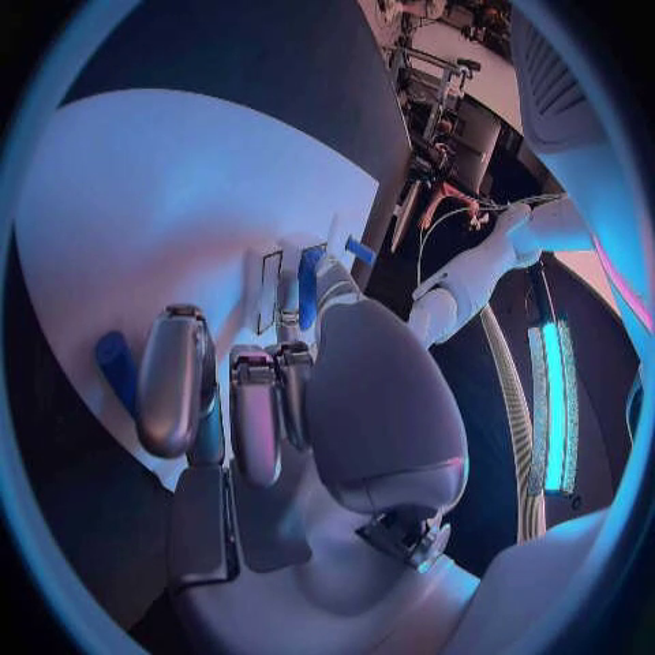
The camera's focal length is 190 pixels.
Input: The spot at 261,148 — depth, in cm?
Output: Somewhere near 8.0 centimetres.
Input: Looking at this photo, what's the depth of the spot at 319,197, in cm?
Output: It's roughly 15.3 centimetres from the lens.
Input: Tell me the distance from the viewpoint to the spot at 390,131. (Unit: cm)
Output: About 22.1 centimetres from the camera.
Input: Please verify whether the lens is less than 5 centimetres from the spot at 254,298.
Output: no
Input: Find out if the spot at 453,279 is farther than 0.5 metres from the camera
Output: no
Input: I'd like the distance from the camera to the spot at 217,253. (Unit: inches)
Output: It's roughly 3.5 inches from the lens.
